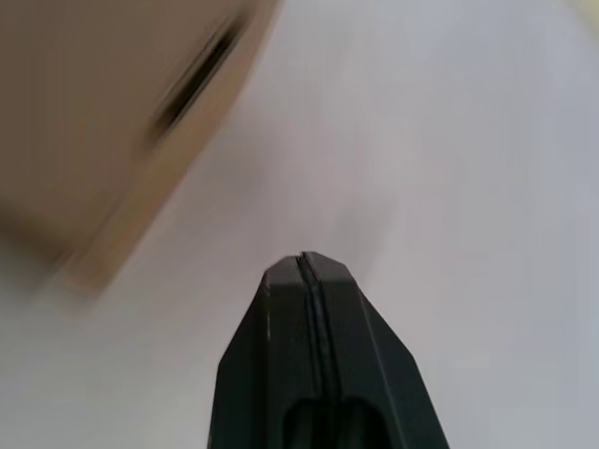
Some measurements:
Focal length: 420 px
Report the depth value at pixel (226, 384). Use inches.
Depth: 2.4in.
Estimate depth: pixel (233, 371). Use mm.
Roughly 62mm.
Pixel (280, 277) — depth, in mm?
That's 77mm.
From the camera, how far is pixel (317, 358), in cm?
6.0cm, roughly.
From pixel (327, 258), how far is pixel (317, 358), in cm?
Roughly 3.0cm.
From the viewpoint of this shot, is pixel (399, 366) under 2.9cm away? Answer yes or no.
no
